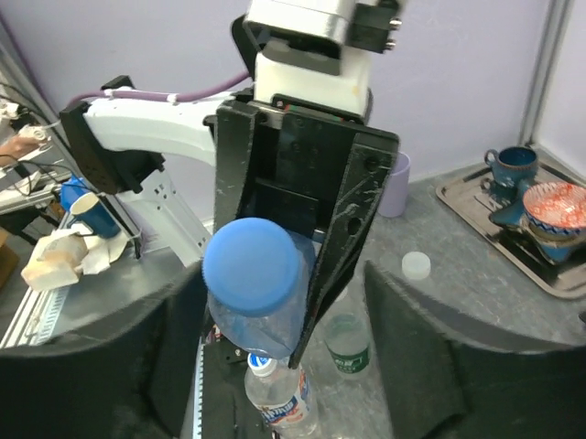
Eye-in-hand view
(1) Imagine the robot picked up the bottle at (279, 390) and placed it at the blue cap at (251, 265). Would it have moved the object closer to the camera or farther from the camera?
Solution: closer
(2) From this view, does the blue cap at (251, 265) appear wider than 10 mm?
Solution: yes
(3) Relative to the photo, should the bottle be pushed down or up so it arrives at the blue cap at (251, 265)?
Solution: up
